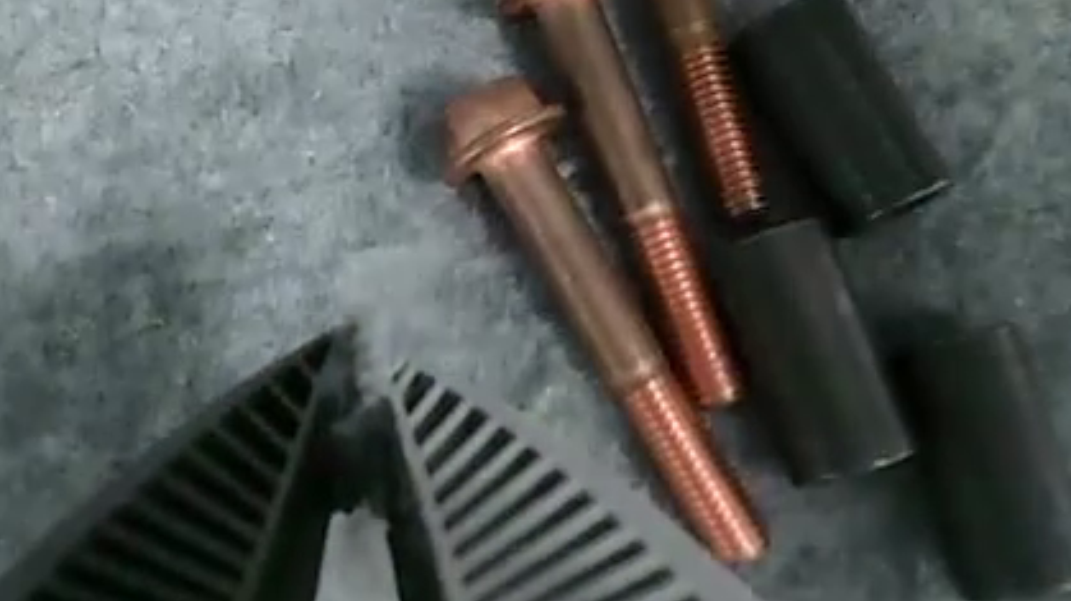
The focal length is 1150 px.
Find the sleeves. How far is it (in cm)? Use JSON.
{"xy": [839, 111], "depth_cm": 15.9}
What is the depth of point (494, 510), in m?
0.101
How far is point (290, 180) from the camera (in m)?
0.171
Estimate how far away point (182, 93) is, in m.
0.176
